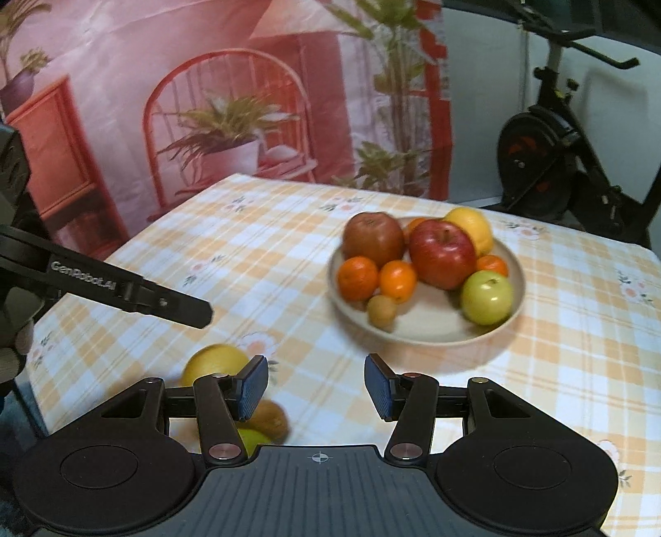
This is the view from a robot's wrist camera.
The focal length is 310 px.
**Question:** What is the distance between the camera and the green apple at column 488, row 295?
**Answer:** 21.9 centimetres

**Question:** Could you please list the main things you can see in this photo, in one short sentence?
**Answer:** I can see a table with a checked cloth, a plate of assorted fruit, more fruit near a black gripper, a printed backdrop and an exercise bike.

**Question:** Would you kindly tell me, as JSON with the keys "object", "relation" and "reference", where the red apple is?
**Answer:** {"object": "red apple", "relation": "on", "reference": "plate"}

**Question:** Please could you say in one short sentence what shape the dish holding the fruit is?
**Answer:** The dish is round.

